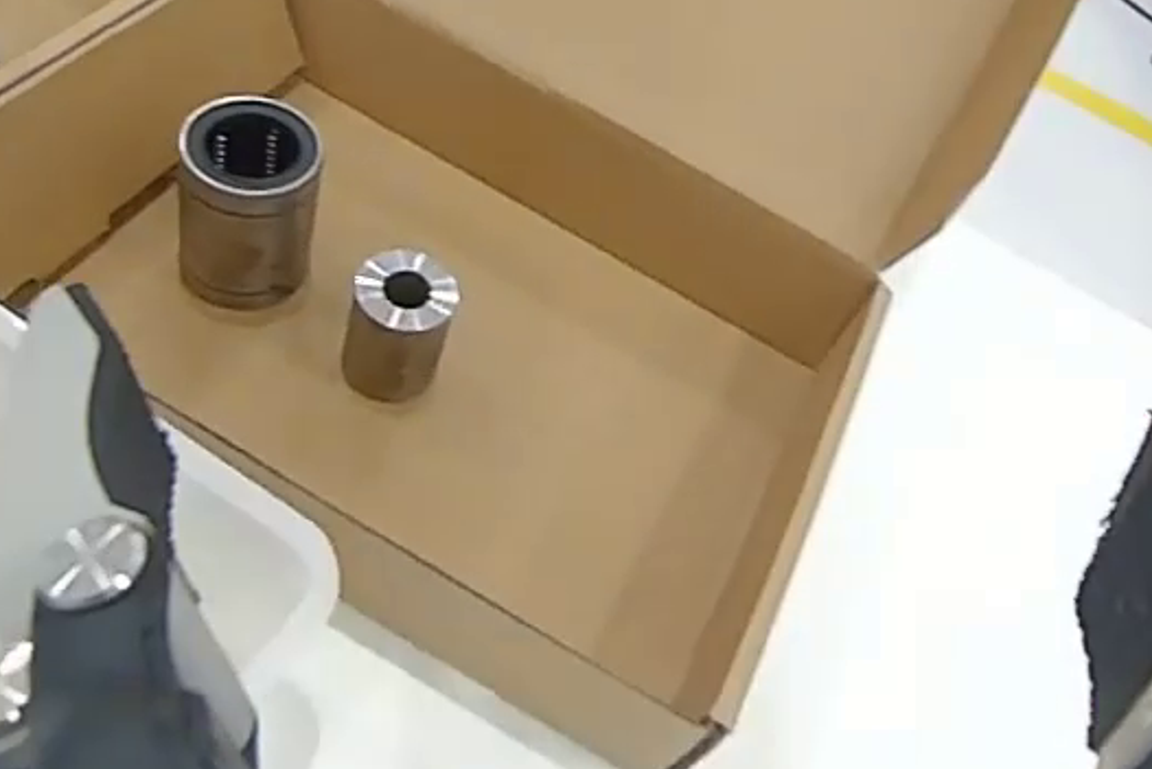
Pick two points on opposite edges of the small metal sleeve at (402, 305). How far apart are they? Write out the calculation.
Actual size ≈ 5.9 cm
Endpoints: (379, 398), (416, 250)
Size in pixels = sqrt((416 - 379)^2 + (398 - 250)^2) = 153 px
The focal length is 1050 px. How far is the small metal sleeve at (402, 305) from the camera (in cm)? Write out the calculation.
Distance from the camera = focal length * actual size / size in pixels = 1050 * 5.9 / 153 = 40.5 cm
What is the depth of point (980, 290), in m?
0.56
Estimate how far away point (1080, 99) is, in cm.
196.6
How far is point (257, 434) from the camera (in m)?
0.39
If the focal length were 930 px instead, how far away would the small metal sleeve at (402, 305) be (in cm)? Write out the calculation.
Distance from the camera = focal length * actual size / size in pixels = 930 * 5.9 / 153 = 35.9 cm
